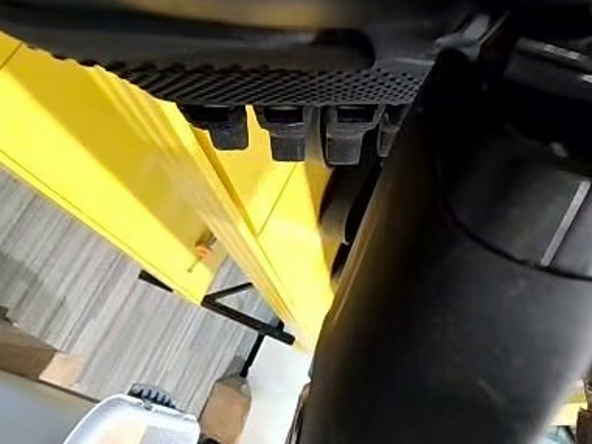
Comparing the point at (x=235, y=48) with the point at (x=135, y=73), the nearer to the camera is the point at (x=235, y=48).
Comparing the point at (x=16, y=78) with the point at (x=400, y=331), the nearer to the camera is the point at (x=400, y=331).
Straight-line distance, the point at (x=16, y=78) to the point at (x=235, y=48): 74.9 cm.
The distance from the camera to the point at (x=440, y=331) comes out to 6.3 cm.
